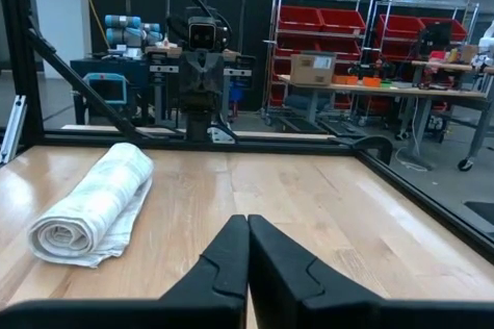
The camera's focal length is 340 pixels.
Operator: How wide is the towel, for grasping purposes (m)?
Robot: ~0.10 m
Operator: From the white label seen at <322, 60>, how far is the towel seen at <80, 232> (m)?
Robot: ~2.83 m
